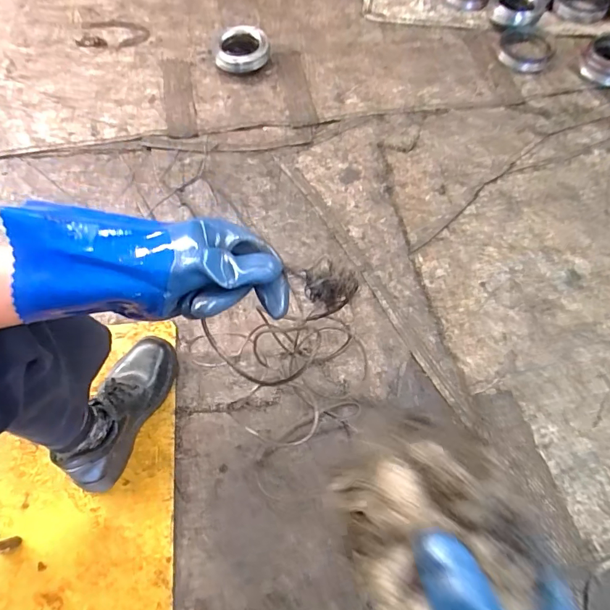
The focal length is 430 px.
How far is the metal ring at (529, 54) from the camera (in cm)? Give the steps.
Edge pixels: (497, 52), (554, 51)
Actual span ≈ 16.2 cm
Apparent span = √((554 - 497)² + (52 - 51)²) = 57 px
Distance from the camera = focal length × actual span / apparent span = 430 × 16.2 / 57 = 122.2 cm
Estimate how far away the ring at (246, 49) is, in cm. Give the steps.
Edge pixels: (215, 55), (269, 55)
Actual span ≈ 15.2 cm
Apparent span = 269 - 215 = 54 px
Distance from the camera = focal length × actual span / apparent span = 430 × 15.2 / 54 = 121.0 cm
